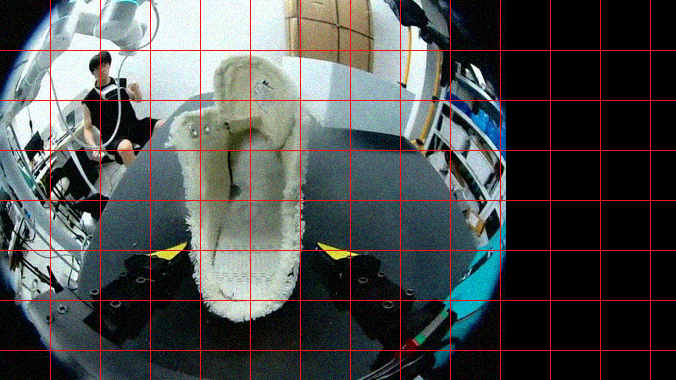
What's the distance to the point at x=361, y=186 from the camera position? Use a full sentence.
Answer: Measured from the camera, the point at x=361, y=186 is 192 mm away.
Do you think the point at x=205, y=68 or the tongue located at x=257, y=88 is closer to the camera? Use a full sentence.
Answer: In this photo, of the point at x=205, y=68 and the tongue located at x=257, y=88, the one closer to the camera is the tongue located at x=257, y=88.
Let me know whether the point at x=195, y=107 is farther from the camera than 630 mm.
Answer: No.
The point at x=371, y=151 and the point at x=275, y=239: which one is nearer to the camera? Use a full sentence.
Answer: In this photo, of the point at x=371, y=151 and the point at x=275, y=239, the one closer to the camera is the point at x=275, y=239.
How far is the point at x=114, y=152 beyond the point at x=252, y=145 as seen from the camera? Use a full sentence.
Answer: The depth of the point at x=114, y=152 exceeds that of the point at x=252, y=145 by 601 mm.
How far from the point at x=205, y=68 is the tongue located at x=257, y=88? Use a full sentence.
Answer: The 3D distance between the tongue located at x=257, y=88 and the point at x=205, y=68 comes to 1413 mm.
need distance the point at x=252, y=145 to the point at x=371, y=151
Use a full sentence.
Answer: The actual distance between the point at x=252, y=145 and the point at x=371, y=151 is close to 224 mm.
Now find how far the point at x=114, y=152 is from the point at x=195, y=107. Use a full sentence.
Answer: The distance of the point at x=195, y=107 from the point at x=114, y=152 is about 890 mm.
